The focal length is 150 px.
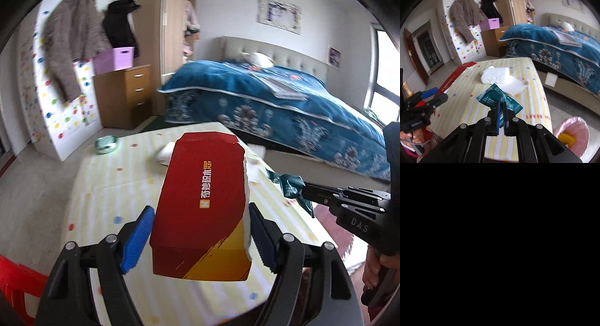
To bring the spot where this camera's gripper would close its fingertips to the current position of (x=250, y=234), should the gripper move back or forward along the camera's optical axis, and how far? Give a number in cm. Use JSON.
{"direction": "back", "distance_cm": 3.9}

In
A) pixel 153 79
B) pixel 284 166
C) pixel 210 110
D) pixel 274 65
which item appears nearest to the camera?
pixel 210 110

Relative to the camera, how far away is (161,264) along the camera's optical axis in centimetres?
8.9

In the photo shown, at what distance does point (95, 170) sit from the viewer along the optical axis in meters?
0.297

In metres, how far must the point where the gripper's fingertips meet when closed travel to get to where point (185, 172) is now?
0.034

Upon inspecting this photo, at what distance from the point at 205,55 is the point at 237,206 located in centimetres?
266.3

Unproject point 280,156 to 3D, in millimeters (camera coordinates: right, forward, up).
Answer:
(375, 649, 60)

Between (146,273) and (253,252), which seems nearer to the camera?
(146,273)

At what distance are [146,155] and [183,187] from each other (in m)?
0.248

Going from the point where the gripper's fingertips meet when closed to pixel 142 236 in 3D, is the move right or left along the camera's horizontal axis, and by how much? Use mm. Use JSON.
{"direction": "left", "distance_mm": 35}

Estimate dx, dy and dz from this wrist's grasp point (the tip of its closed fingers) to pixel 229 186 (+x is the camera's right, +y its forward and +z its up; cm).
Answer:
(2.4, -1.1, 2.1)

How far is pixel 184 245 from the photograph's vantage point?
9.1 cm

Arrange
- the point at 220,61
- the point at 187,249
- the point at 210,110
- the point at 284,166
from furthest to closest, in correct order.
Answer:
the point at 220,61, the point at 284,166, the point at 210,110, the point at 187,249

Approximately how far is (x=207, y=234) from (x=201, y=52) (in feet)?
8.870

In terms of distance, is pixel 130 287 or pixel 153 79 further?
pixel 153 79

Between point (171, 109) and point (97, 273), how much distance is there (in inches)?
24.86

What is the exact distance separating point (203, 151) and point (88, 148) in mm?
402

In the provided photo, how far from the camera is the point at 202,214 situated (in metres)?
0.106

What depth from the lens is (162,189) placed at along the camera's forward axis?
0.407 feet

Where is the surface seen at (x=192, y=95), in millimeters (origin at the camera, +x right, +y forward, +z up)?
(-27, 559, 291)

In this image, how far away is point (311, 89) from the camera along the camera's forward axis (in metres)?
1.307

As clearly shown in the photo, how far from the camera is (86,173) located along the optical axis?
0.288 m

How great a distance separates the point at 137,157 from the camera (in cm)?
33.8

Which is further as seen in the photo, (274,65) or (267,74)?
(274,65)

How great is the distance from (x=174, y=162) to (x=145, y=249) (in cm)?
13.1

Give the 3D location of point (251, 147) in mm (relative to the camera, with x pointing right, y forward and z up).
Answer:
(228, 647, 97)

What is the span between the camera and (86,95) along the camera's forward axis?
1.050 metres
